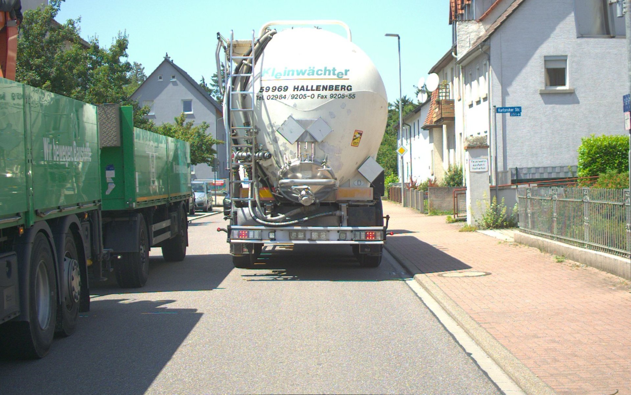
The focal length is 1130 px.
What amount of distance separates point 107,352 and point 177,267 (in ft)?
31.6

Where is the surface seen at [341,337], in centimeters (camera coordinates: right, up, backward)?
(26, -136, -1070)

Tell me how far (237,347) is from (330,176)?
6495 mm

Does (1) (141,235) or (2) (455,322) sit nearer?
(2) (455,322)

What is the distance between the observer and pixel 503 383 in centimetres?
840

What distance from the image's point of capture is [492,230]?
2849 cm

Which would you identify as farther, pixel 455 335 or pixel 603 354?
pixel 455 335

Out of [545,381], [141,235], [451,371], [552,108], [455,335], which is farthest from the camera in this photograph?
[552,108]

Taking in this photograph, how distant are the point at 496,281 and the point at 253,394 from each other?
26.3ft

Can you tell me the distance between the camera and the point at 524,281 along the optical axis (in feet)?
50.2

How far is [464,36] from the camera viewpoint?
210ft

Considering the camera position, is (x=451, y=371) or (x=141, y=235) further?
(x=141, y=235)

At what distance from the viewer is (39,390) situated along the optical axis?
8.10m

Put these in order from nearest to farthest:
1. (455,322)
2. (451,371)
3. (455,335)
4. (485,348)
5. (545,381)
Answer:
(545,381)
(451,371)
(485,348)
(455,335)
(455,322)

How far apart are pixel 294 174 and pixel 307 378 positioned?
25.6 ft

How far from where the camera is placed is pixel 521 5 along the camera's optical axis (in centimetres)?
5297

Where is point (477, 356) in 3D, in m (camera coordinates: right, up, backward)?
(1.40, -1.39, -9.65)

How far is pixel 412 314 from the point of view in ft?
41.2

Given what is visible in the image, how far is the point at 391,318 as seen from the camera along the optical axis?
12.2 metres

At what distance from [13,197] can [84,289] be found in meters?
3.03

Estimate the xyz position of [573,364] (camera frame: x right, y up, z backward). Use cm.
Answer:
(205, -134, -887)

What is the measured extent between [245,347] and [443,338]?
197cm

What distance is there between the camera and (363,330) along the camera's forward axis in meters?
11.2
